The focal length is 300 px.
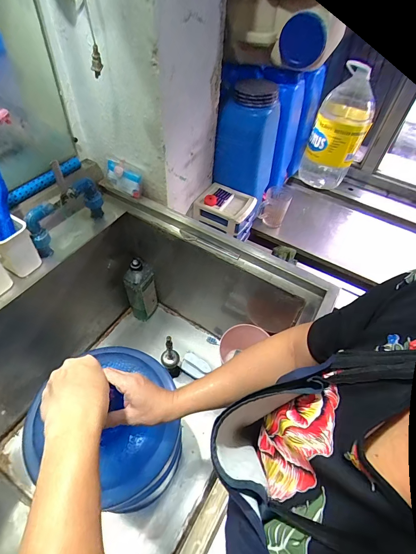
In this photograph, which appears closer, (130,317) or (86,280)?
(86,280)

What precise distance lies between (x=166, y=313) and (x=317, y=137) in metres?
0.856

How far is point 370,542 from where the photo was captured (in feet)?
0.547

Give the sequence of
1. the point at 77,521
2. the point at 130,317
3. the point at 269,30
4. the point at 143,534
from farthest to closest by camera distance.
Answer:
1. the point at 130,317
2. the point at 269,30
3. the point at 143,534
4. the point at 77,521

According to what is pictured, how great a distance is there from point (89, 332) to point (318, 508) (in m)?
0.828

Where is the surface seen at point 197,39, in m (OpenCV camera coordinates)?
(-0.022, -0.486, 0.615)

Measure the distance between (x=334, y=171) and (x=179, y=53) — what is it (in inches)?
32.75

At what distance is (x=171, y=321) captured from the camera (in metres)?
1.023

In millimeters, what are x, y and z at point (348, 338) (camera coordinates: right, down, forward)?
(151, 66, 324)

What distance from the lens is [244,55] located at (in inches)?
34.26

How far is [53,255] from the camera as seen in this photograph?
0.705 metres

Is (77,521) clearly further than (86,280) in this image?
No

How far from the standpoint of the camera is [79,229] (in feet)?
2.389

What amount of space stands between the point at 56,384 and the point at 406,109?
1333 mm

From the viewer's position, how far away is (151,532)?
0.678 metres

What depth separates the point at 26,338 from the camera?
0.813 metres

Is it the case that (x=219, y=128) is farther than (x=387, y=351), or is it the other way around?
(x=219, y=128)

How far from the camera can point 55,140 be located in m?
0.751

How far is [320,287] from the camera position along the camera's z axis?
63.7 cm

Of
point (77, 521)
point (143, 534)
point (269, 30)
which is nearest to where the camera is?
point (77, 521)

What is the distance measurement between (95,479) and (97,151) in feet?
2.433

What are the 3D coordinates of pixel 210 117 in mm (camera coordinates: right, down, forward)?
(8, -420, 795)

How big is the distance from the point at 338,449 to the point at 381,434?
0.038 meters
